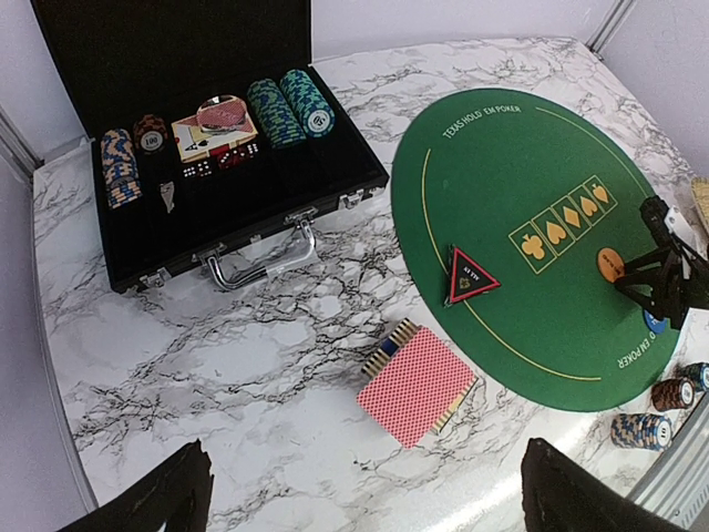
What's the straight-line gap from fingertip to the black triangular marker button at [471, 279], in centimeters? 30.1
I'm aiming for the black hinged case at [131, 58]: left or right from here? left
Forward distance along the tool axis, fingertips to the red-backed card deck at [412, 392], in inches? 6.5
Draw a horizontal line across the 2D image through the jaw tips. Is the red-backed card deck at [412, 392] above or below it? above
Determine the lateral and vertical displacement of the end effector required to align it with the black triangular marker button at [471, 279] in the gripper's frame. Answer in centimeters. right by 11.0, down by 7.2
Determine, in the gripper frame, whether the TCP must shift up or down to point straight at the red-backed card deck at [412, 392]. down
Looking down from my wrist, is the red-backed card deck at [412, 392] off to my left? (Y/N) N
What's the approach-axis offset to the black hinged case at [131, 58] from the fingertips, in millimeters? 303
